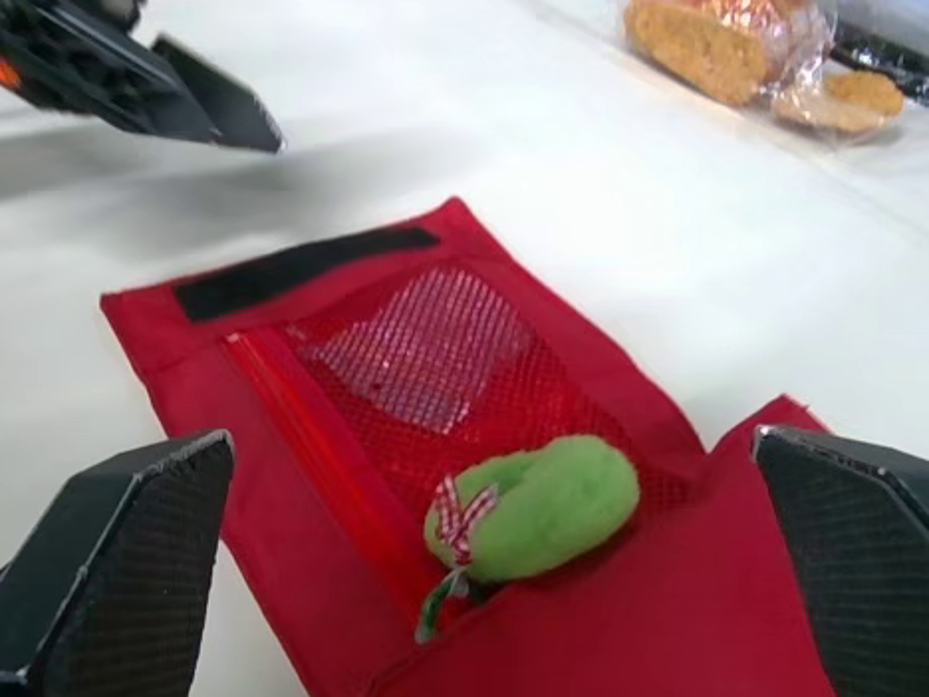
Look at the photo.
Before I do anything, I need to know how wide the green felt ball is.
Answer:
4.6 cm wide.
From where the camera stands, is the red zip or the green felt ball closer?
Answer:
Closer: the green felt ball
